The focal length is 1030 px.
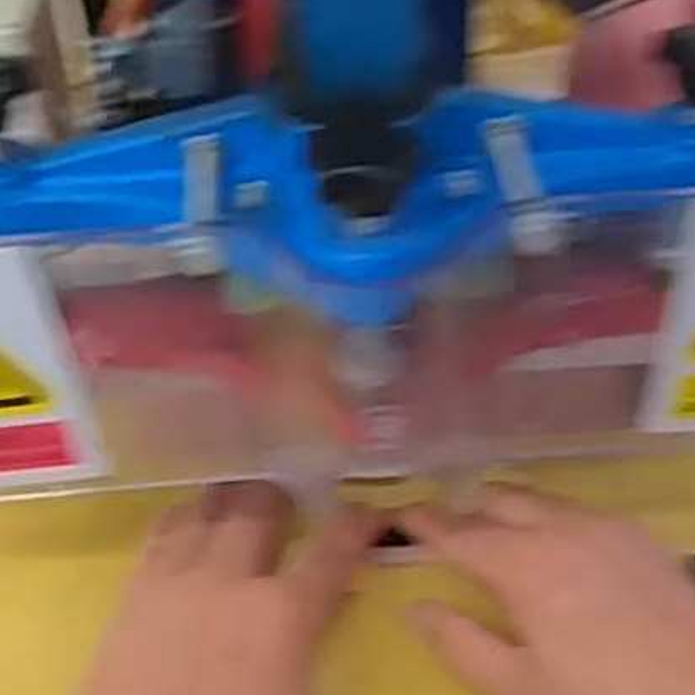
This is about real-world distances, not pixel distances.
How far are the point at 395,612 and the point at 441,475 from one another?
0.067 m

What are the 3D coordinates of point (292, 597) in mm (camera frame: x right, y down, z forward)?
(-21, 95, 387)

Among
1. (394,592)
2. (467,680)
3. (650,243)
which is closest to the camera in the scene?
(650,243)

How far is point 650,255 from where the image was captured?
33.0cm

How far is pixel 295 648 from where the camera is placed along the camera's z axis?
38.0 cm

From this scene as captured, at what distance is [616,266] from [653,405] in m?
0.055

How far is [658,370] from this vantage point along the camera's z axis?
0.348 meters

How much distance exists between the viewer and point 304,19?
307mm

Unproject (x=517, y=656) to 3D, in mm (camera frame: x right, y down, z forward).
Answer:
(63, 115, 374)

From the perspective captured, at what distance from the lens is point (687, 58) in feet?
1.135

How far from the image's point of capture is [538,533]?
0.402 metres

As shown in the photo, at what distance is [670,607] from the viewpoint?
0.362m

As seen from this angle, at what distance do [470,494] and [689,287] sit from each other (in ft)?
0.493

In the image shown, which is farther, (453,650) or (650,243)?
(453,650)

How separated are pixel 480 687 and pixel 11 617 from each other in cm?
20.5

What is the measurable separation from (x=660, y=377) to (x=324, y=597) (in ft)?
0.501

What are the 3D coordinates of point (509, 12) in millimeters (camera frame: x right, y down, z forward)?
(142, -292, 914)

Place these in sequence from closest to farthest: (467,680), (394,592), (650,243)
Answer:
1. (650,243)
2. (467,680)
3. (394,592)

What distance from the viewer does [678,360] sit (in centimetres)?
34.4

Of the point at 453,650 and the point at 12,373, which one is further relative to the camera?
the point at 453,650

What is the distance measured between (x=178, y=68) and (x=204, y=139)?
9.3 cm

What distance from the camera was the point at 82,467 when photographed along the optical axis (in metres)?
0.366

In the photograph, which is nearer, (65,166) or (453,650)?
(65,166)
